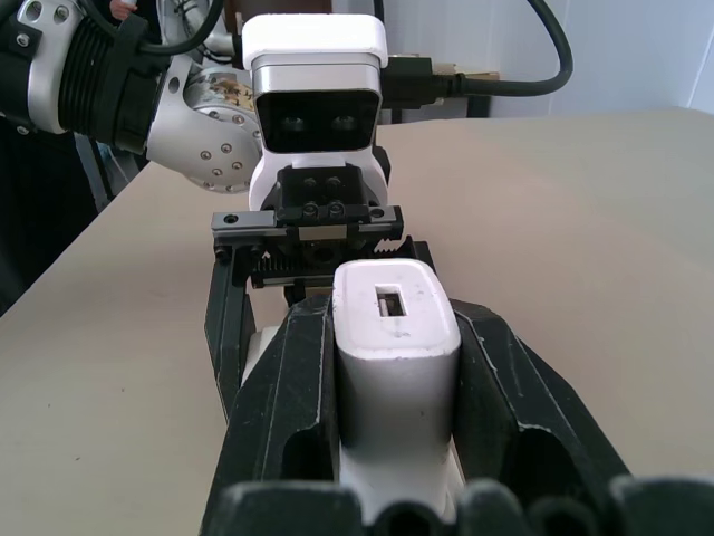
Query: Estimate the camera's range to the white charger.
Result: Approximately 7.6 centimeters.
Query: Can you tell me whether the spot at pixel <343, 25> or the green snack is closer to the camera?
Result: Not visible.
